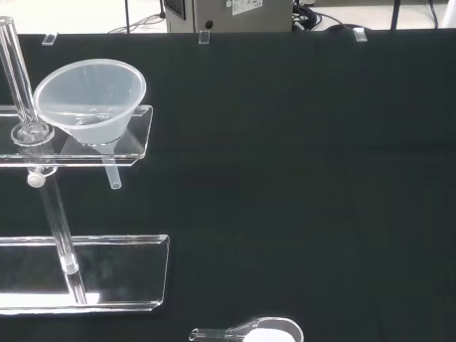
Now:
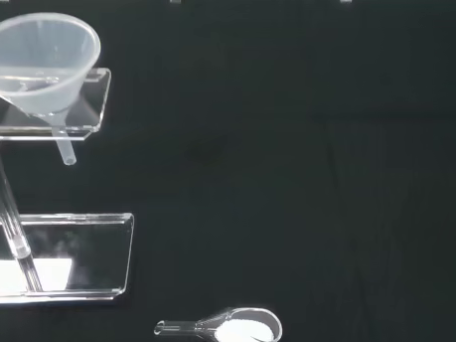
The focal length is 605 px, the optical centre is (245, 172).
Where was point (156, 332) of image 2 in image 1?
[191, 339]
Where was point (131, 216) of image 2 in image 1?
[167, 237]
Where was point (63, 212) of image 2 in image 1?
[107, 234]
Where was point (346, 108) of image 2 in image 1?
[362, 139]
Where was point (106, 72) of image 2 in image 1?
[149, 108]
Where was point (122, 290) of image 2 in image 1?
[160, 302]
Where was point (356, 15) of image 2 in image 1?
[373, 54]
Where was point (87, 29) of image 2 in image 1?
[135, 72]
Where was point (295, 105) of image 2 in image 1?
[315, 137]
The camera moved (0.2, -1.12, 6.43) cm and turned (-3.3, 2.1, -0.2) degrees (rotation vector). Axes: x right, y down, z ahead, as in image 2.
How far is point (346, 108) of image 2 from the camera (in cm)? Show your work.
In image 1: (362, 139)
Lens distortion: small
With the camera's turn undone = (362, 139) rotated by (3.3, -2.1, 0.2) degrees = (340, 105)
Shift in x = 340 - 346 = -6 px, too small to triangulate
Estimated depth ≈ 76.0 cm
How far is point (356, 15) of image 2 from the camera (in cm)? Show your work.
In image 1: (373, 54)
Lens distortion: small
With the camera's turn undone = (373, 54) rotated by (3.3, -2.1, 0.2) degrees = (352, 19)
Shift in x = 352 - 356 = -4 px, too small to triangulate
Estimated depth ≈ 93.7 cm
